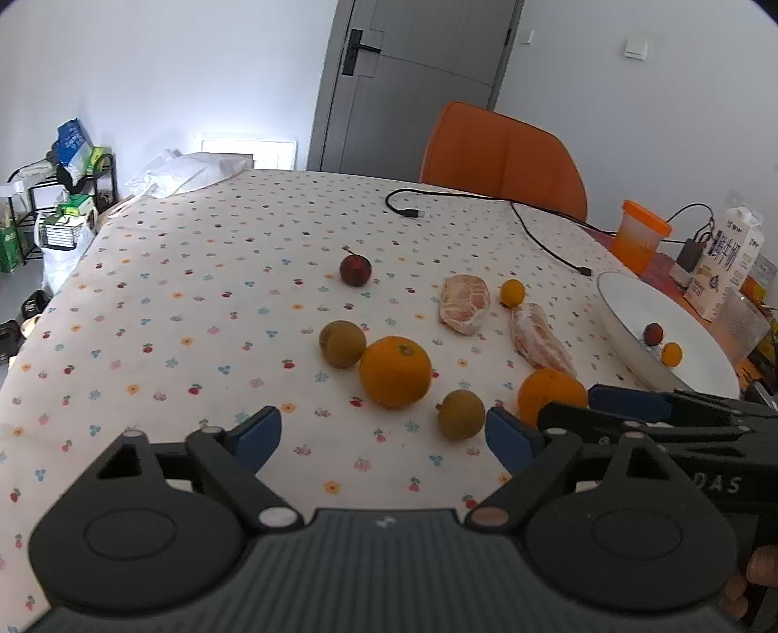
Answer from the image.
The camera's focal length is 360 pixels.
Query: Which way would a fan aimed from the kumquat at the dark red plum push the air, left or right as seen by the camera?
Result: left
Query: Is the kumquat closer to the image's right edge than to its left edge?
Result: yes
